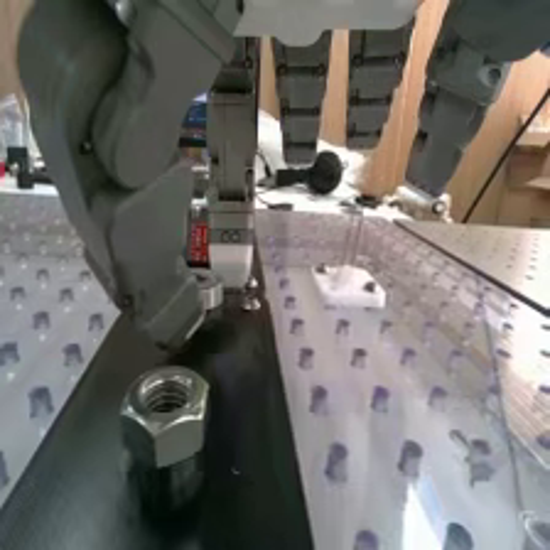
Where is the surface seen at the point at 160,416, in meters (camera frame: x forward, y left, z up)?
(0.072, 0.025, -0.023)

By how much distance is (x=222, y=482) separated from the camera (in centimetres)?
8.1

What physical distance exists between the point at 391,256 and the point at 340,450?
0.664 feet

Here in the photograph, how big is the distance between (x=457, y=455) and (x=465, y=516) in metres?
0.020

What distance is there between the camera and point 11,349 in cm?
13.3

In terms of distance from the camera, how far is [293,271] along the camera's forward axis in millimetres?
233

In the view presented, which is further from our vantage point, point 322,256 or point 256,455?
point 322,256

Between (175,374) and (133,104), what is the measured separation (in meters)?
0.048

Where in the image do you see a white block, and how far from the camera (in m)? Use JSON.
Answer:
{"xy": [347, 286], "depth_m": 0.198}

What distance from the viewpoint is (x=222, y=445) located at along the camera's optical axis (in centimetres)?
9.1

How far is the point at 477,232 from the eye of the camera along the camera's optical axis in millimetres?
412

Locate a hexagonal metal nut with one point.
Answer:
[165,411]

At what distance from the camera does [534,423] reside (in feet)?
0.398

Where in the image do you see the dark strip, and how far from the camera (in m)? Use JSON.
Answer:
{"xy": [251, 480], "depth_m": 0.083}

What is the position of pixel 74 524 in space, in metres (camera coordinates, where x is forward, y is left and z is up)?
(0.070, 0.043, -0.040)

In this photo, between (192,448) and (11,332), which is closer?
(192,448)

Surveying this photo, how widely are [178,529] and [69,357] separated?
89 mm

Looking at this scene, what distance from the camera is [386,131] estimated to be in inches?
98.58

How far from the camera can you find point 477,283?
24.5 cm

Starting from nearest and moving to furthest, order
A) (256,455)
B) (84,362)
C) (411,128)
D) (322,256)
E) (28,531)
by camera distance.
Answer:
(28,531), (256,455), (84,362), (322,256), (411,128)
